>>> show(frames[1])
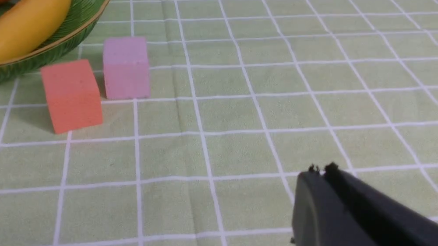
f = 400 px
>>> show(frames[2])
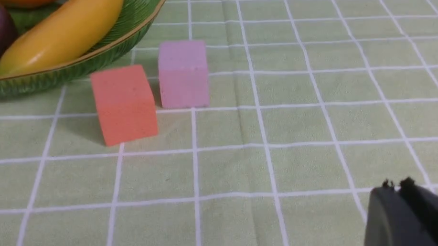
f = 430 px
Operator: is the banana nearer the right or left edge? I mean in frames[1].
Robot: left
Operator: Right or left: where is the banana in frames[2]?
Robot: left
